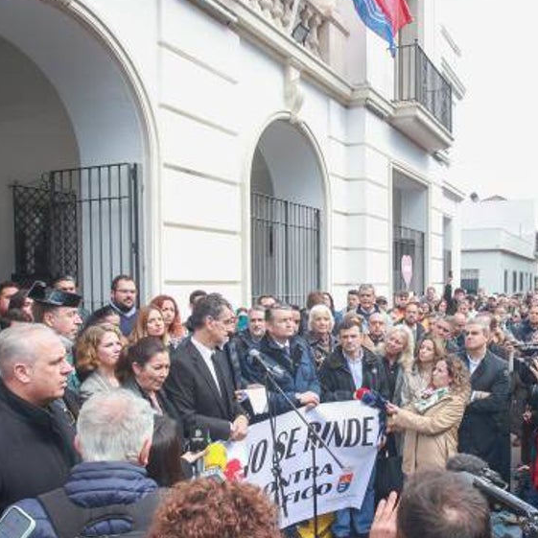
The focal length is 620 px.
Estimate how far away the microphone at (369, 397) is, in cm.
498.0
